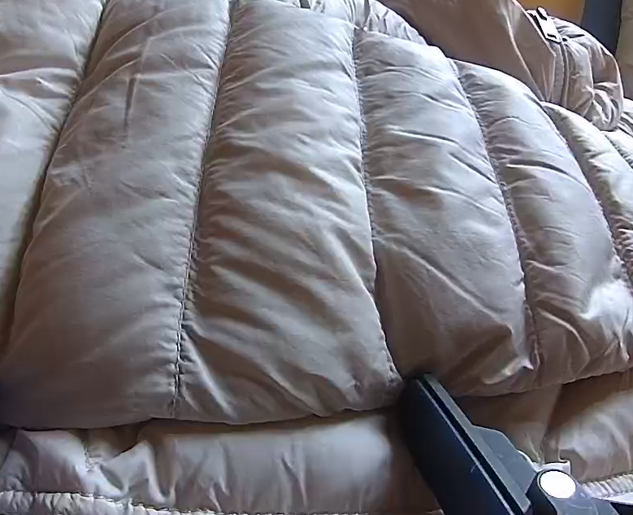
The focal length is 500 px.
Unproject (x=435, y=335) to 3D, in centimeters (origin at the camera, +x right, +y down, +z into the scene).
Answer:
(2.6, 1.6, 10.5)

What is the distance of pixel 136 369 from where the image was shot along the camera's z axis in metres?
0.086

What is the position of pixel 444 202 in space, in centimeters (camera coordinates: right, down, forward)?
(3.1, -1.3, 11.9)

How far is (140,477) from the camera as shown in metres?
0.084

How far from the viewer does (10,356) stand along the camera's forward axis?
0.087 meters

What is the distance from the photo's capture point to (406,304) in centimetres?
10.6

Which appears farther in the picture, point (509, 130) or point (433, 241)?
point (509, 130)

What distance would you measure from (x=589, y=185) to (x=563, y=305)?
0.185 ft

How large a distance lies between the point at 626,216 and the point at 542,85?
0.478ft

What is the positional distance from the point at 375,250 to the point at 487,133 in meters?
0.065

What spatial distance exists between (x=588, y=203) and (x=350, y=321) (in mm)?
88

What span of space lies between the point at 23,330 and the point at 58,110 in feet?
0.203

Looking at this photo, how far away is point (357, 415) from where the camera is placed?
4.05 inches

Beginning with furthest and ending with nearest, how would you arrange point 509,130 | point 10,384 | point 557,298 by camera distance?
point 509,130
point 557,298
point 10,384

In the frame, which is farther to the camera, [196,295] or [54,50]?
[54,50]

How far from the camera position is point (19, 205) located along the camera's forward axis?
10.0 centimetres

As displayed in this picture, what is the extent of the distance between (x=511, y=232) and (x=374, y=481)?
0.069 metres

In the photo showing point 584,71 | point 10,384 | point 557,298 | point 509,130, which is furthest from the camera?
point 584,71

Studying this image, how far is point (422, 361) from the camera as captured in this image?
4.19 inches

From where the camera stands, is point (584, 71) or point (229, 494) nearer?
point (229, 494)

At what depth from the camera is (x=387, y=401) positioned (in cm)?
10.6

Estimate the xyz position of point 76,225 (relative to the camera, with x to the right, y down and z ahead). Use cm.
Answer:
(-4.9, -0.7, 9.6)

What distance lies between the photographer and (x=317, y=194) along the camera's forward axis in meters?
0.109
